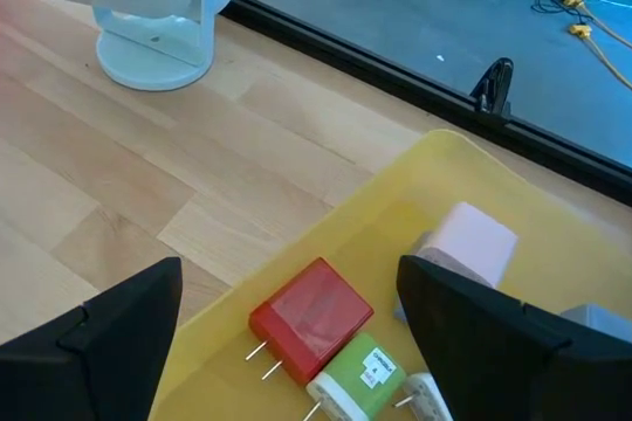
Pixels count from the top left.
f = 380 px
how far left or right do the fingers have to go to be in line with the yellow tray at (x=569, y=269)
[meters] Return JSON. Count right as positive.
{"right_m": 0.214}
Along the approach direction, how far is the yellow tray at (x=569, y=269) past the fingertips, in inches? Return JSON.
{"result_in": 5.7}
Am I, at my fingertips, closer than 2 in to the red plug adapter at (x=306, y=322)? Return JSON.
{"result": false}
